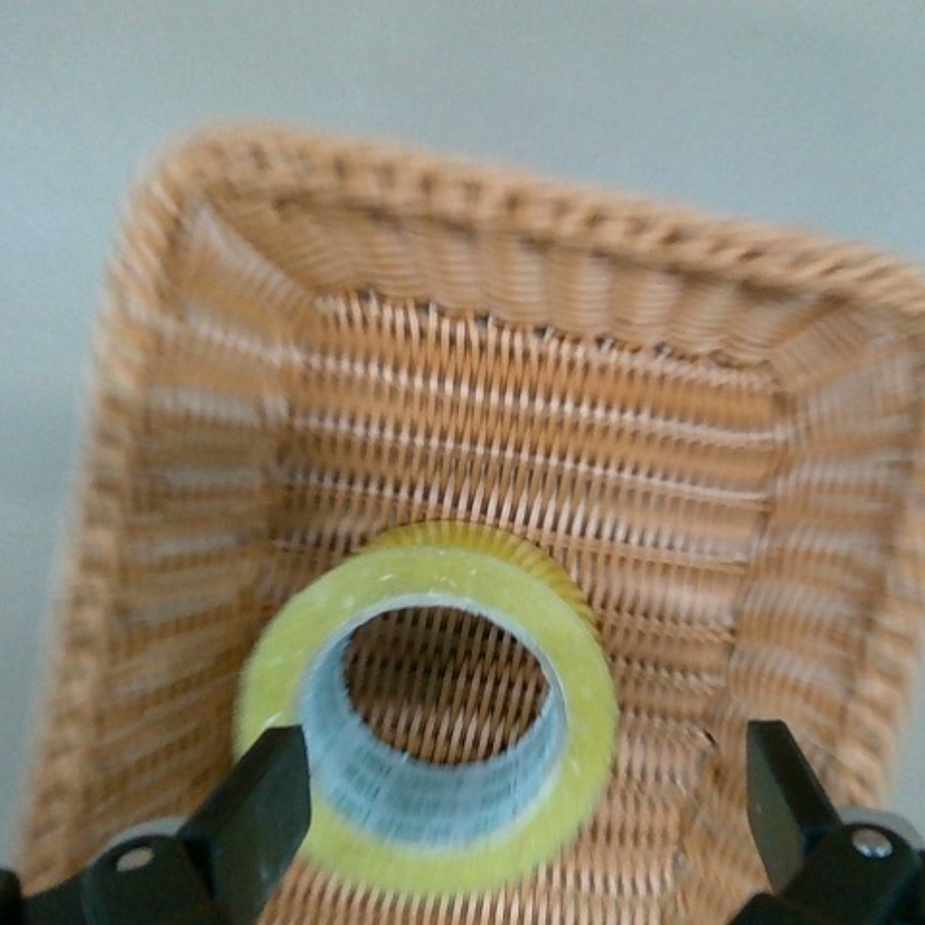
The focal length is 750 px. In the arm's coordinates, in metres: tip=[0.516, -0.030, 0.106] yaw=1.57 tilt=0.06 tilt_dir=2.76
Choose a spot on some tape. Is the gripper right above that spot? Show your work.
Tape: at (403, 823)
Going straight down, the gripper lands at: (533, 665)
Offset right in the image ≈ -0.042 m
Offset up in the image ≈ -0.055 m
Image right, in the arm's axes = (cos(yaw), sin(yaw)) = (cos(1.57), sin(1.57)) = (0.001, 1.000)
Image up, in the arm's axes = (-sin(yaw), cos(yaw)) = (-1.000, 0.001)
Move = offset right * image right + offset up * image up = -0.042 * (0.001, 1.000) + (-0.055) * (-1.000, 0.001) = (0.055, -0.042) m
New position = tip + move = (0.516, -0.030) + (0.055, -0.042) = (0.571, -0.072) m
Length of the move = sqrt(0.055^2 + (-0.042)^2) = 0.069 m
Lined up (within 0.02 m)? 0.069 >= 0.02, so no
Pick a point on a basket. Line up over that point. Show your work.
Basket: at (361, 338)
Going straight down, the gripper lands at: (533, 665)
Offset right in the image ≈ -0.059 m
Offset up in the image ≈ 0.099 m
Image right, in the arm's axes = (cos(yaw), sin(yaw)) = (cos(1.57), sin(1.57)) = (0.001, 1.000)
Image up, in the arm's axes = (-sin(yaw), cos(yaw)) = (-1.000, 0.001)
Move = offset right * image right + offset up * image up = -0.059 * (0.001, 1.000) + 0.099 * (-1.000, 0.001) = (-0.099, -0.059) m
New position = tip + move = (0.516, -0.030) + (-0.099, -0.059) = (0.417, -0.089) m
Length of the move = sqrt((-0.099)^2 + (-0.059)^2) = 0.115 m
Lined up before moving (within 0.02 m)? 0.115 >= 0.02, so no
